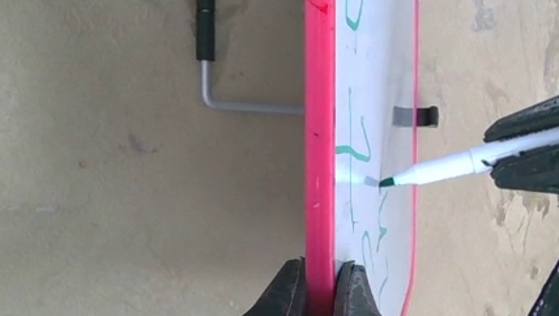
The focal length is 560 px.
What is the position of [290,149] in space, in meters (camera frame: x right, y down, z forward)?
(0.008, -0.005, 0.358)

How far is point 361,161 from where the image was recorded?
0.531ft

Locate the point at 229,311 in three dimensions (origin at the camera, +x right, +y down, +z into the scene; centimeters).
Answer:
(-2.9, 9.2, 33.9)

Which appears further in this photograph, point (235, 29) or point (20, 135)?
point (235, 29)

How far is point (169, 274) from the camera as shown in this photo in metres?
0.320

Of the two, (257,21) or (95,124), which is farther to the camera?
(257,21)

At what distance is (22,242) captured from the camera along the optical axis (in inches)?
11.11

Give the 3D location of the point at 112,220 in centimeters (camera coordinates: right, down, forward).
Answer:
(-8.5, 3.3, 30.3)

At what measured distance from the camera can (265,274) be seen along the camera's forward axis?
0.351m

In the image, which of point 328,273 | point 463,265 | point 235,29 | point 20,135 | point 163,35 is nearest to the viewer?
point 328,273

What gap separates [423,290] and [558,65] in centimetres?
26.3

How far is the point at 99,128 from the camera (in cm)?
29.9

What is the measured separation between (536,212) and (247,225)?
307 millimetres

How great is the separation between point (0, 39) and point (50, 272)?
0.366 ft

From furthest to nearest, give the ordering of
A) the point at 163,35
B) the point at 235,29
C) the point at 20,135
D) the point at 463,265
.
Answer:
1. the point at 463,265
2. the point at 235,29
3. the point at 163,35
4. the point at 20,135

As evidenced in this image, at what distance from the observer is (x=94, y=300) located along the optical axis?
11.79 inches

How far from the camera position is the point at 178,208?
12.63 inches

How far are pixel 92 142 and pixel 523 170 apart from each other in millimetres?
210

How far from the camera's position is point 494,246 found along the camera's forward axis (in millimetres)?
472

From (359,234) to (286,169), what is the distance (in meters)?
0.194

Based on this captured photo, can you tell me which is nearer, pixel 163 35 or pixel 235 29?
pixel 163 35

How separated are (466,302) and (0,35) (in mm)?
381

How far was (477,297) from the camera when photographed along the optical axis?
0.463m
